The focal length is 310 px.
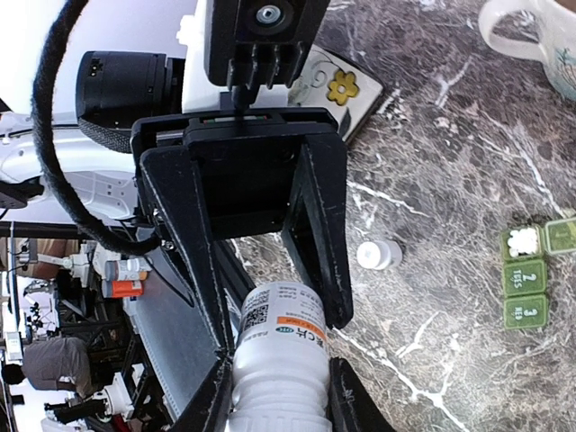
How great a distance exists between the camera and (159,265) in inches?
27.11

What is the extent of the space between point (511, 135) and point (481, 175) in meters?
0.051

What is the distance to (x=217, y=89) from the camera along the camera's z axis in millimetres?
132

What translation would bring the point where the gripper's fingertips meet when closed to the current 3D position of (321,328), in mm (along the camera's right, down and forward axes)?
(14, -15, 3)

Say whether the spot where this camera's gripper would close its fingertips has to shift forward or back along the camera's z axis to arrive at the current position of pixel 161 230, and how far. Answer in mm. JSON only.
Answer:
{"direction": "forward", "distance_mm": 45}

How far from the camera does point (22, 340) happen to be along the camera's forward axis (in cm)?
223.1

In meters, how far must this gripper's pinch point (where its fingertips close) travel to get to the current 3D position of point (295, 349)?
0.017

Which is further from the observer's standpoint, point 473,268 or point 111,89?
point 473,268

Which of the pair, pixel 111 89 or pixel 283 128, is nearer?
pixel 283 128

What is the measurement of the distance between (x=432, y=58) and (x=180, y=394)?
793 mm

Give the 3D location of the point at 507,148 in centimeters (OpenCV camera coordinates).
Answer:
(21.4, -6.3, 23.1)

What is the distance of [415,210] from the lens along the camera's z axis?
0.299 metres

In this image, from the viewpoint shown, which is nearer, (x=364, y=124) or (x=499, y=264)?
(x=499, y=264)

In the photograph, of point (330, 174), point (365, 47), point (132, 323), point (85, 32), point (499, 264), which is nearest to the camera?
point (330, 174)

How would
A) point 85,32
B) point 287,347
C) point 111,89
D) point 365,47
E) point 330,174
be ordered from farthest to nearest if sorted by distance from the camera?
point 85,32
point 365,47
point 111,89
point 330,174
point 287,347

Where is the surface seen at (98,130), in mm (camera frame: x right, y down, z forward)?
(-119, -56, 174)

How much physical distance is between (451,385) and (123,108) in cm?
37.5

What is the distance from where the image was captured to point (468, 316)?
0.250 m

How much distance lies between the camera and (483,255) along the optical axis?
245mm

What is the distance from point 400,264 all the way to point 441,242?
51 millimetres

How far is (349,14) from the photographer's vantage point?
35.9 cm

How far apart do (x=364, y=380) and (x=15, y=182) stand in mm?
447

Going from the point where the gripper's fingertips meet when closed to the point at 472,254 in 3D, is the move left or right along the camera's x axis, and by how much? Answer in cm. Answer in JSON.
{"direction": "right", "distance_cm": 18.3}

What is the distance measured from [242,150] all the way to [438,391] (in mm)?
309

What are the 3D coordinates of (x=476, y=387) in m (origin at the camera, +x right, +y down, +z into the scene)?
(0.197, 0.170, 0.232)

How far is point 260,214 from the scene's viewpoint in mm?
165

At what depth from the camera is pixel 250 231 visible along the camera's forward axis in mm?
169
